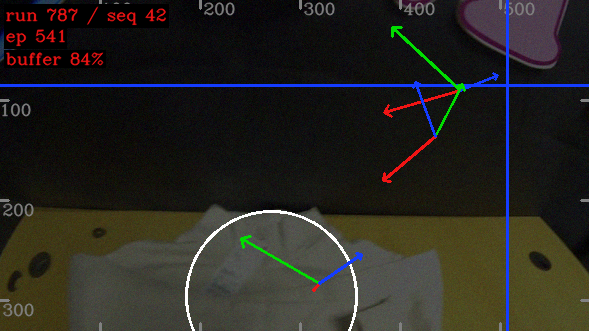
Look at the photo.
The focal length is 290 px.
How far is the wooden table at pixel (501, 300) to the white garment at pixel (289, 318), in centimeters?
~26.5 centimeters
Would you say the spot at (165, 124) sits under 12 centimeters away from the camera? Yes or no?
no
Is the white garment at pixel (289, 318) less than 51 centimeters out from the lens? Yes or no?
yes
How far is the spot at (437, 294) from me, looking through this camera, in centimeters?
~25.8 centimeters
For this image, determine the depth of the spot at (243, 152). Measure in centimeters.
~30.5 centimeters
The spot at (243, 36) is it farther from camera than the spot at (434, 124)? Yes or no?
no
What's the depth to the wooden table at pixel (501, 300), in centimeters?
~24.1 centimeters
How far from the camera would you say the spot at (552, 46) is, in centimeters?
~17.2 centimeters
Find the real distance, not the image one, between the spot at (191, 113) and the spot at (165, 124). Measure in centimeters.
~3.4 centimeters
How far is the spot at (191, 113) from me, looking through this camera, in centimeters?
~26.3 centimeters
